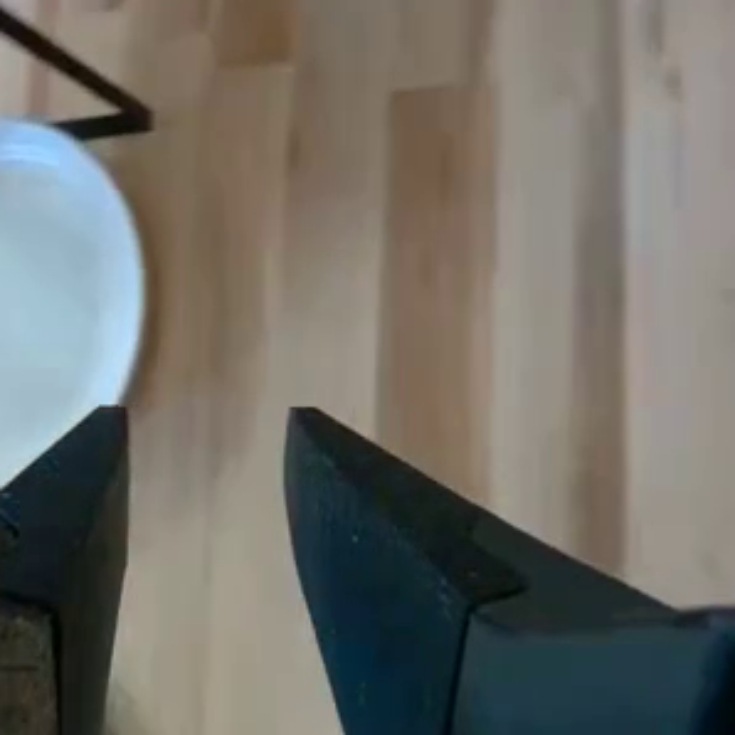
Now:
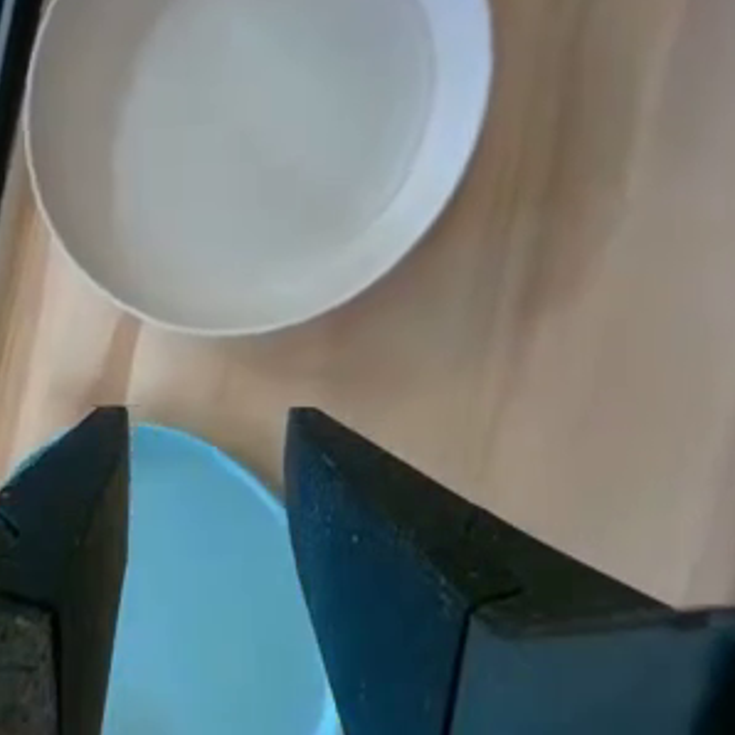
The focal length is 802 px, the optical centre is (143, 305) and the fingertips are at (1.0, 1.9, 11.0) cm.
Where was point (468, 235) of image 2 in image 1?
[165, 406]
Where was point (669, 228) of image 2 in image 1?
[298, 383]
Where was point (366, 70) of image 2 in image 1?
[74, 283]
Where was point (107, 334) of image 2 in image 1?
out of view
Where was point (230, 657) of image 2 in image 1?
out of view
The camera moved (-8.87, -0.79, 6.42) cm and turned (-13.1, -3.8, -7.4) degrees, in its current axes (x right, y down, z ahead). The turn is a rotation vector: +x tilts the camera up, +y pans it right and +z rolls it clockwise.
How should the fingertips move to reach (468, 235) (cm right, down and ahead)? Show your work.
In image 1: (165, 406)
Lens distortion: small
Corrected for the turn = (165, 406) rotated by (13.1, 3.8, 7.4) degrees = (217, 228)
Disparity in x = 217 - 468 = -251 px
Pixels from centre = 217 - 143 = 74 px
Depth = (focal length · move right - pixels from centre · move ahead) / disparity = (802 · (-8.87) - 74 · 6.42) / (-251) = (-7113.74 - 475.08) / (-251) = -7588.82 / (-251) = 30.2 cm
Right of the camera = (x - centre x) · depth / focal length = (468 - 143) · 30.2 / 802 = 12.2 cm
Down from the camera = (y - centre y) · depth / focal length = (235 - 305) · 30.2 / 802 = -2.6 cm
From the fingertips = (right, down, depth) - fingertips = (12.2, -2.6, 30.2) - (1.0, 1.9, 11.0) = (11.2, -4.5, 19.2) cm
If I closed now, would that point be between the fingertips? no
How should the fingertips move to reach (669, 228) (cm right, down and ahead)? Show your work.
In image 1: (298, 383)
Lens distortion: small
Corrected for the turn = (298, 383) rotated by (13.1, 3.8, 7.4) degrees = (355, 222)
Disparity in x = 355 - 669 = -314 px
Pixels from centre = 355 - 143 = 212 px
Depth = (focal length · move right - pixels from centre · move ahead) / disparity = (802 · (-8.87) - 212 · 6.42) / (-314) = (-7113.74 - 1361.04) / (-314) = -8474.78 / (-314) = 27.0 cm
Right of the camera ≈ 17.9 cm
Down from the camera ≈ -2.6 cm
From the fingertips = (right, down, depth) - fingertips = (17.9, -2.6, 27.0) - (1.0, 1.9, 11.0) = (16.9, -4.5, 16.0) cm
If I closed now, would that point be between the fingertips? no
